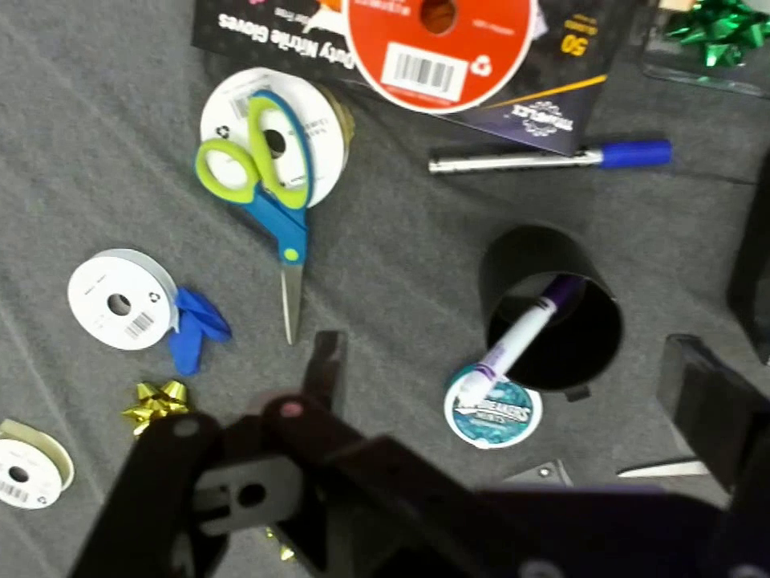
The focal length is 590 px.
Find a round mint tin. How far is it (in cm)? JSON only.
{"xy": [493, 424], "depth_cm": 49.2}
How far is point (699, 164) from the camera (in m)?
0.410
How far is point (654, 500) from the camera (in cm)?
9.4
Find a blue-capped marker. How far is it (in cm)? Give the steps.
Location: (643, 153)
Edges: (428, 167), (671, 151)
Apparent size = √((671 - 428)² + (167 - 151)²) = 244 px
Actual size ≈ 16.3 cm
Distance from the camera = focal length · actual size / apparent size = 590 · 16.3 / 244 = 39.4 cm
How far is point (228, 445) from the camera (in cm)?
11.1
